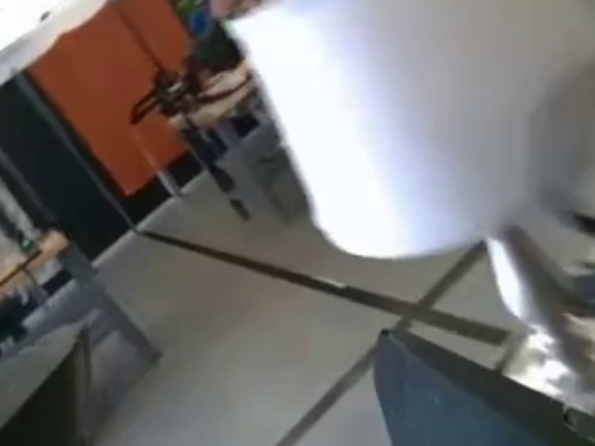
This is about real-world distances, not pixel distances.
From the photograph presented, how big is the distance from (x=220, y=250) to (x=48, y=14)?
6.888ft

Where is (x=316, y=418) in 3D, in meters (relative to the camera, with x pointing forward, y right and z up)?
(2.201, 0.061, -0.700)

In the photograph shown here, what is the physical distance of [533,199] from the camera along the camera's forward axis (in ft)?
1.44

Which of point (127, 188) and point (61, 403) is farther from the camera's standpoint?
point (127, 188)

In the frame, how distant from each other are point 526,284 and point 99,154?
4240mm

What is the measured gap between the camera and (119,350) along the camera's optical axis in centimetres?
353.6

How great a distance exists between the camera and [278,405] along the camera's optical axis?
2.37m

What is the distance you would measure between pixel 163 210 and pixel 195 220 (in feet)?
1.17

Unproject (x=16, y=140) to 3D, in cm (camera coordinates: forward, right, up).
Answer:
(420.1, -204.4, 60.6)

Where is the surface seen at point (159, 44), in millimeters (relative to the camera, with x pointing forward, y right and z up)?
(4205, -965, 1241)

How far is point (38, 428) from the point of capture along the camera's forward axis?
72 mm

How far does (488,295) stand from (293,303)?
0.96m

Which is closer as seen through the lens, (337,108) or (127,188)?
(337,108)

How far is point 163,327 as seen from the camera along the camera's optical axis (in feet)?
11.48

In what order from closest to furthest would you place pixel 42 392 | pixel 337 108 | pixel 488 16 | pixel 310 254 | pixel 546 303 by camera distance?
pixel 42 392 < pixel 488 16 < pixel 337 108 < pixel 546 303 < pixel 310 254

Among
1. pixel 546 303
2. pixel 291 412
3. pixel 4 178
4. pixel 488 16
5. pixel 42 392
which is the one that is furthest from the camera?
pixel 4 178

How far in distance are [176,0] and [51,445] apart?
4.44m

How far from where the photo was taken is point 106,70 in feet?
14.29

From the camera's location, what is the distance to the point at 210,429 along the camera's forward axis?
8.047 ft

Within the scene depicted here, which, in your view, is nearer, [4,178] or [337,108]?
[337,108]

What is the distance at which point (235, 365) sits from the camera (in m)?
2.78

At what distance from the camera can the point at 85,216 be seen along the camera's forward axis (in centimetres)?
445.7

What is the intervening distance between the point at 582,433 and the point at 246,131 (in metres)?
3.58
